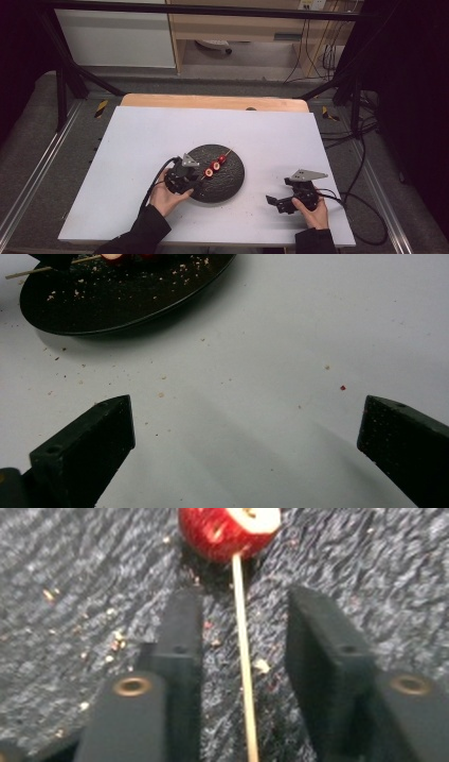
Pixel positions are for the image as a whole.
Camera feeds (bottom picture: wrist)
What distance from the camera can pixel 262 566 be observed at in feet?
0.45

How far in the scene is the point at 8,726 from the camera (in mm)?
103

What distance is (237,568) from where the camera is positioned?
0.12m

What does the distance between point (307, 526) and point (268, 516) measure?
1.12 inches

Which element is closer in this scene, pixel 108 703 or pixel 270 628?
pixel 108 703

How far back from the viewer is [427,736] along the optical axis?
0.197ft

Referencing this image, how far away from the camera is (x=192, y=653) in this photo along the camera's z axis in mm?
74

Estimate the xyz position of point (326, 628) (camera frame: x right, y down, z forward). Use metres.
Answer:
(0.020, -0.001, 0.083)

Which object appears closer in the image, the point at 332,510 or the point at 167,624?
the point at 167,624

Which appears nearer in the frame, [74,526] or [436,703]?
[436,703]

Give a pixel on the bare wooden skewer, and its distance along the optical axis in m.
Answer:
(245, 683), 0.118 m

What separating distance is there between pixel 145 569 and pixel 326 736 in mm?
79

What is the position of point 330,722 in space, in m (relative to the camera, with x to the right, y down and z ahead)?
(0.019, 0.016, 0.078)

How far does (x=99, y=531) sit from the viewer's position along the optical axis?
0.13 metres

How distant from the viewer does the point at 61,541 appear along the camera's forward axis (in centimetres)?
12.8

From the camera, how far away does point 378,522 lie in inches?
5.68

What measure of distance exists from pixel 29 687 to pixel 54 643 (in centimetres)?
1.4

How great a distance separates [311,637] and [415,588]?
7.0 centimetres
